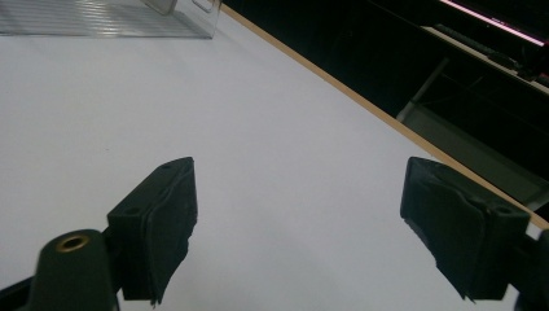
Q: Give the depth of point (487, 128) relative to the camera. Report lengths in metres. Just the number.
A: 1.562
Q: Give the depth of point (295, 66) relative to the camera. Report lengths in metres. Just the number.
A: 0.462
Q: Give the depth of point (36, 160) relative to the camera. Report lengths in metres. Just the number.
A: 0.176
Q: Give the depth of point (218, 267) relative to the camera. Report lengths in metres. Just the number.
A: 0.166
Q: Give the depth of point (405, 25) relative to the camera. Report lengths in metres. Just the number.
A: 1.020
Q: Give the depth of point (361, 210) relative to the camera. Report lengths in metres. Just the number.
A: 0.249
